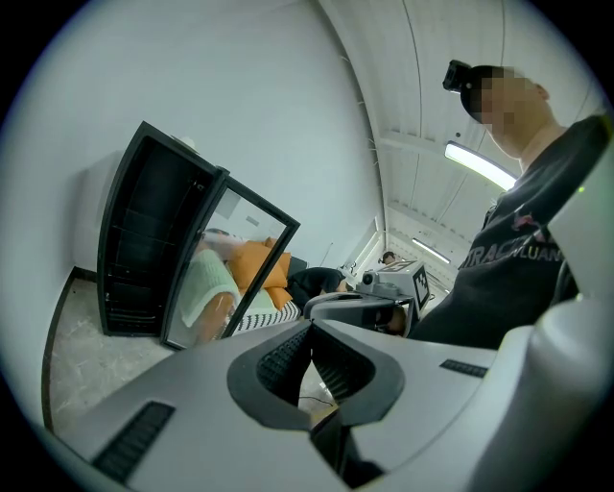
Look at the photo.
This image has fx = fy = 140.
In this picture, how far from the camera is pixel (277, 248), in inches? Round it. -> Approx. 25 in
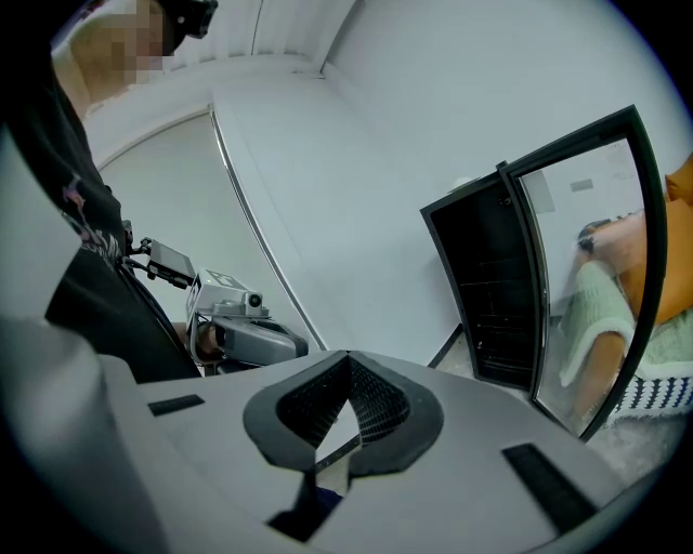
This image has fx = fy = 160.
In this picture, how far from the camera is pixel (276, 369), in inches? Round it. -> Approx. 3 in
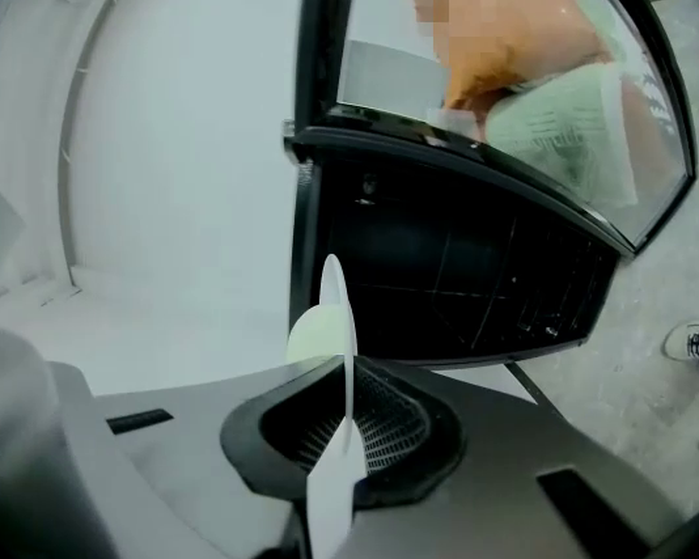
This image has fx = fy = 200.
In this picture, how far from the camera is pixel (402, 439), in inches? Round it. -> Approx. 3 in
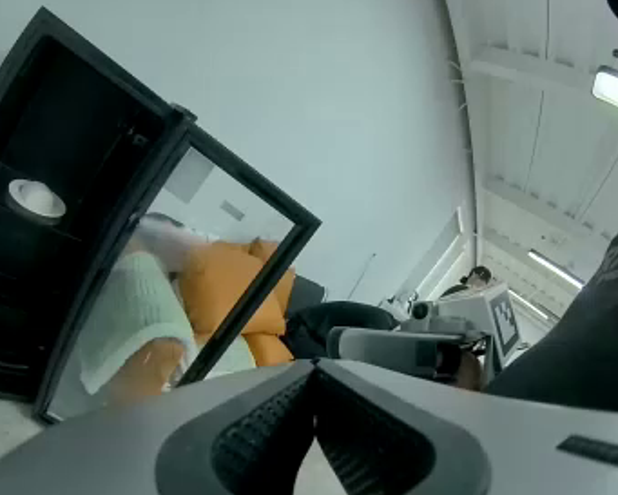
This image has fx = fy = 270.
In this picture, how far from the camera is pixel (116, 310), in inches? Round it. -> Approx. 25 in
